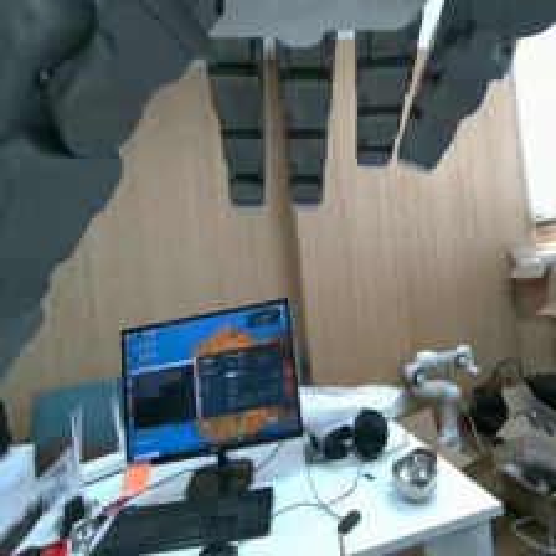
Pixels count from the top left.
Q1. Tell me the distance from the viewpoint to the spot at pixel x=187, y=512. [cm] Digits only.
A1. 92

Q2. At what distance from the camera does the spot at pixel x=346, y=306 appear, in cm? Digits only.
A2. 286

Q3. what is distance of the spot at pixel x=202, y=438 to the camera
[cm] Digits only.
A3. 105

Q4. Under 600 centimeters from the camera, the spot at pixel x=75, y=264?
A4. yes

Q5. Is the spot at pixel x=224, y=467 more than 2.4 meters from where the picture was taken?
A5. no

